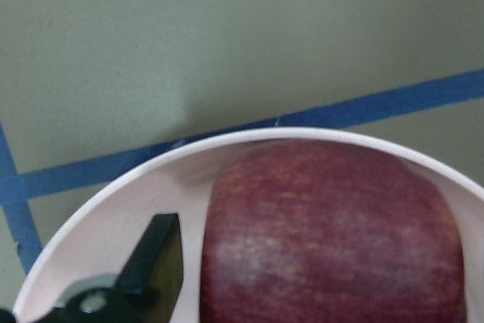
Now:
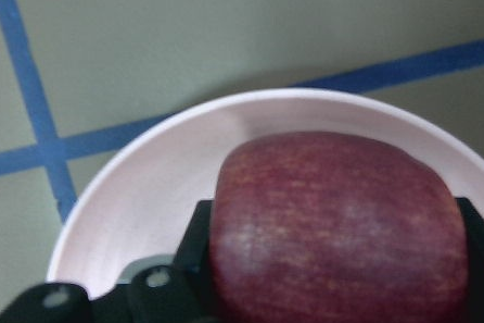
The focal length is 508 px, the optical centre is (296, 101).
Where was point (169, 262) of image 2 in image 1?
on the gripper
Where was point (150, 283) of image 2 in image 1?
on the gripper
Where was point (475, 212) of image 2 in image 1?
on the gripper
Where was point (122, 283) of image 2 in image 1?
on the gripper
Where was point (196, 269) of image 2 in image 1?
on the gripper
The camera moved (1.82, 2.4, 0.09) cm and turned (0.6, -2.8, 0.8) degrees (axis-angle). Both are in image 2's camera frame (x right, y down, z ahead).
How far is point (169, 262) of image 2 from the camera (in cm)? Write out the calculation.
In image 1: it moves with the camera, so can't triangulate
Estimated depth ≈ 11.4 cm
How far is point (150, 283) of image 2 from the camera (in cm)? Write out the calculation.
In image 1: it moves with the camera, so can't triangulate
Estimated depth ≈ 10.5 cm
